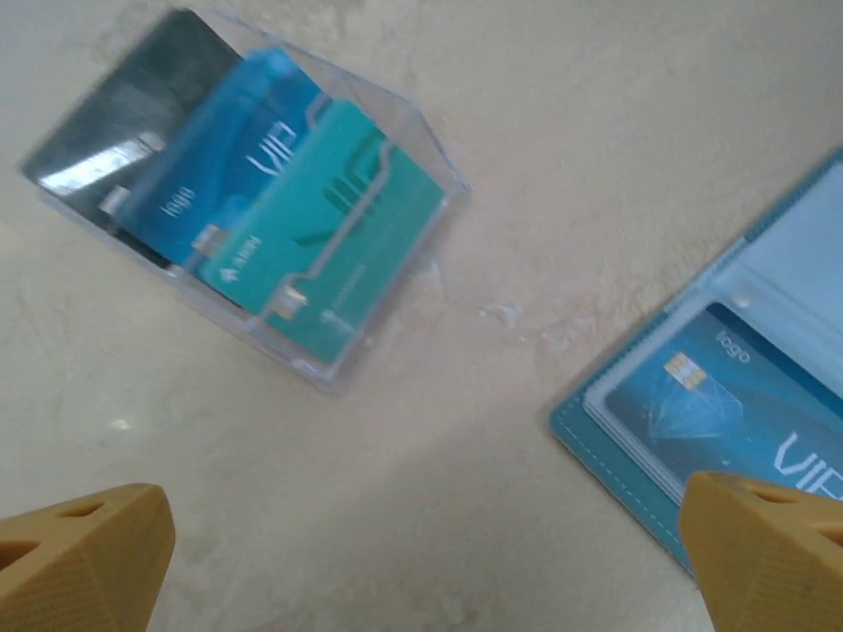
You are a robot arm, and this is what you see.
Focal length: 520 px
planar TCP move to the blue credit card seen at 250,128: left: 6.4 centimetres, then up: 5.0 centimetres
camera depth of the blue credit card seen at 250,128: 19.2 centimetres
